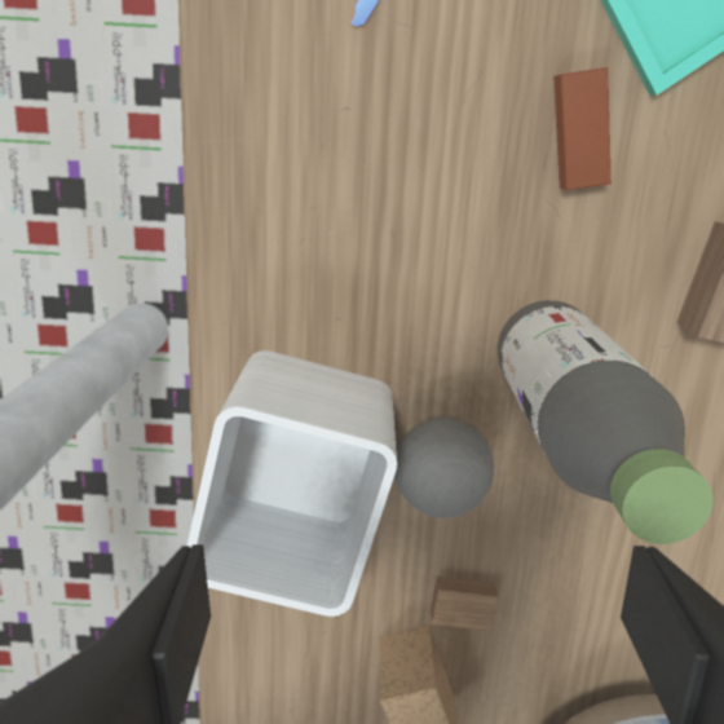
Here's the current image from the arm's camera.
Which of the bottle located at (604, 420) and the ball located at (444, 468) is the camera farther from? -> the ball
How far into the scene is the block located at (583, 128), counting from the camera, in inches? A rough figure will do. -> about 14 inches
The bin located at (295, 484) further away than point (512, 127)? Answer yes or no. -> yes
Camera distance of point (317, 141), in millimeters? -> about 365 millimeters
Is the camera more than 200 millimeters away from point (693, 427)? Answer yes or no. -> yes
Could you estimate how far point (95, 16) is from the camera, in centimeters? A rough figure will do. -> about 107 centimeters
